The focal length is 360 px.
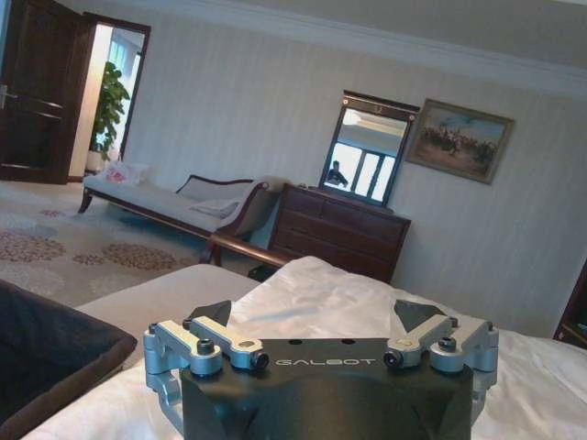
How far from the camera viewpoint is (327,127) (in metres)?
4.77

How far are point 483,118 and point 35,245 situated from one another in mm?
5062

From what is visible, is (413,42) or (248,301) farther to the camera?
(413,42)

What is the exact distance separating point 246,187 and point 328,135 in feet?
4.23

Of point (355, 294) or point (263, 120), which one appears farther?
point (263, 120)

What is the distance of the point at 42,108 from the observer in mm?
5156

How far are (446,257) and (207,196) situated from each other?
3271 millimetres

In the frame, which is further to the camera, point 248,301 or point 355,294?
point 355,294

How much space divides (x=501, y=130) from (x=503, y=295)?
6.797 ft

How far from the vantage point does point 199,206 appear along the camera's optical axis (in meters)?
4.43

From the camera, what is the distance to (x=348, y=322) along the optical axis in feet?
4.06

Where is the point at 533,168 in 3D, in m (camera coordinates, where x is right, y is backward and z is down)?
(2.917, -4.383, -0.682)

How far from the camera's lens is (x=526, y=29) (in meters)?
3.65

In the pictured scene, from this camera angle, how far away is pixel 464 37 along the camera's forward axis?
4118 millimetres

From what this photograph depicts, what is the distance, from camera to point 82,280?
289.8 cm

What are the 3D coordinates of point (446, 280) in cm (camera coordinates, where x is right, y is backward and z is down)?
(196.9, -468.4, 74.1)

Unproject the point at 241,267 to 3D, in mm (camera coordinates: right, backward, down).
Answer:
(-626, -4287, 511)

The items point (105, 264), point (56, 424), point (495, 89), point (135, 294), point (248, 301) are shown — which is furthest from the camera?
point (495, 89)

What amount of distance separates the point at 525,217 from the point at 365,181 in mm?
2014

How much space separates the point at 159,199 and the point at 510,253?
14.539 ft

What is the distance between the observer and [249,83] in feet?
16.15

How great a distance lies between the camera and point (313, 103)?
478.5cm

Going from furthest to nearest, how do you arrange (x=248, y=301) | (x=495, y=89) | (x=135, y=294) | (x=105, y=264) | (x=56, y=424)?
(x=495, y=89), (x=105, y=264), (x=135, y=294), (x=248, y=301), (x=56, y=424)
